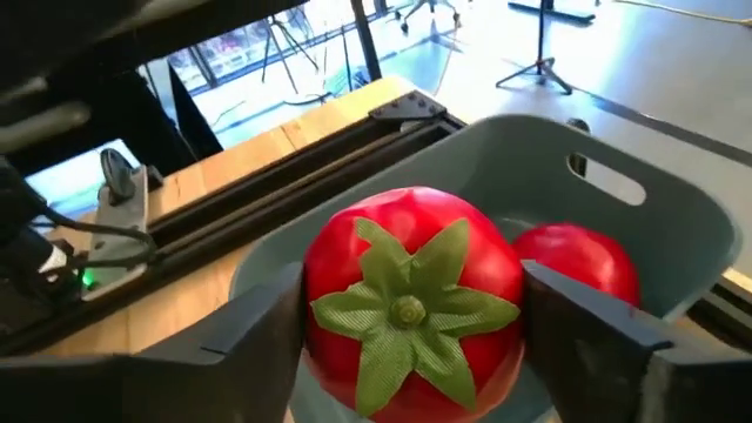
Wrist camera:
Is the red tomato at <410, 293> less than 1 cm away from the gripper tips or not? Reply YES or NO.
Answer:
NO
